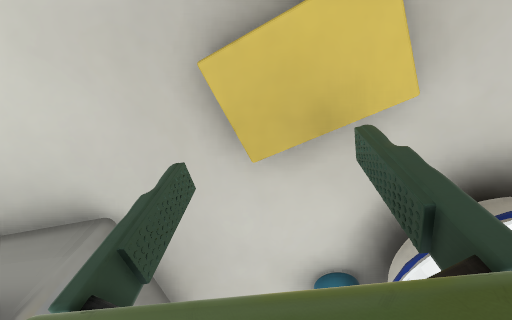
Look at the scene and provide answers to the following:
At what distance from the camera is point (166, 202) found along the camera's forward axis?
12.2 cm

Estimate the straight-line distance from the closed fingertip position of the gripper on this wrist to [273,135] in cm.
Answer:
2.7

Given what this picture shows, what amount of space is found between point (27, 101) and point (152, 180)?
4.84 inches

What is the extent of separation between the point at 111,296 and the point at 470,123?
0.853 feet

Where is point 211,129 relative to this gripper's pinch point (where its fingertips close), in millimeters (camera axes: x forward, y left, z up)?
(58, 46, 27)

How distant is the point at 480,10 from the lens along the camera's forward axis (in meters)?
0.153

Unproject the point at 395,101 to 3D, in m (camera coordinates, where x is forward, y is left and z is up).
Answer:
(0.150, -0.090, 0.038)

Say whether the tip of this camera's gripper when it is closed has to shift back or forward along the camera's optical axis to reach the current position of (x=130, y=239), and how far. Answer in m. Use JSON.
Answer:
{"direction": "back", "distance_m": 0.053}

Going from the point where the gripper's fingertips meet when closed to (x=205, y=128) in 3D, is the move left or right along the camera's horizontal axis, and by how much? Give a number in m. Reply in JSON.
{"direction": "left", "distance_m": 0.052}

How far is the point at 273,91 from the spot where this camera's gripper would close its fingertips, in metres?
0.046

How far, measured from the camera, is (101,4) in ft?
0.541

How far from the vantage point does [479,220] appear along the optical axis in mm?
61

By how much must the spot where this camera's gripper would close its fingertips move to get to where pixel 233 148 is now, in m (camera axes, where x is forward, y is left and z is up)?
(0.066, 0.028, 0.011)

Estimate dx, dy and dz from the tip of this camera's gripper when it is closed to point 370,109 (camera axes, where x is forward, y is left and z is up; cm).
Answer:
(0.7, -6.8, 3.4)

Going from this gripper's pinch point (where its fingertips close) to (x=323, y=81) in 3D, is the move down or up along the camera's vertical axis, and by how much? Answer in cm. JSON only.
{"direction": "up", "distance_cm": 5.0}

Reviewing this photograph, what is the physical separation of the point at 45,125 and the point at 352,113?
0.263m

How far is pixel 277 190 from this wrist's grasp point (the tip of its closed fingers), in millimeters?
90

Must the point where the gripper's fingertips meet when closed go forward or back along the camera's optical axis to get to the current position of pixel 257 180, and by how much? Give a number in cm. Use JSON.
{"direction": "forward", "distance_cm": 8.0}

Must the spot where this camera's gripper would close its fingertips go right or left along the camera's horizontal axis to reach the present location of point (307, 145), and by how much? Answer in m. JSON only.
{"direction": "right", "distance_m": 0.038}

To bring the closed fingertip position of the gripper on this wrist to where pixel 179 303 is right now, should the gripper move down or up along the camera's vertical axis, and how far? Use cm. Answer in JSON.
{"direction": "down", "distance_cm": 3.0}
